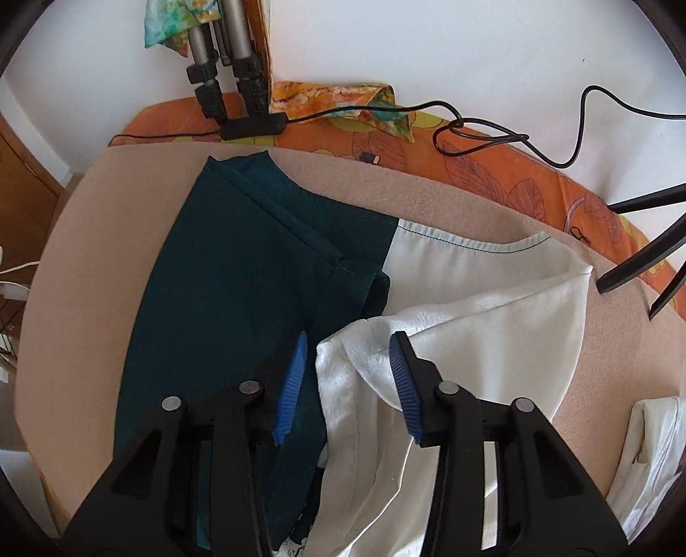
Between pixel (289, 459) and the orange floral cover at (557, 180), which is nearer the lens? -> Pixel (289, 459).
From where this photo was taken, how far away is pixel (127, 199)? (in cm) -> 19.5cm.
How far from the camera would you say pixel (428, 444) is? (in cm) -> 6.2cm.
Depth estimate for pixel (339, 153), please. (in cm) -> 19.4cm.
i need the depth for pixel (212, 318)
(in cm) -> 13.9cm.
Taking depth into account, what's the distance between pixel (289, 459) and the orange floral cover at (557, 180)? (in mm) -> 318mm.
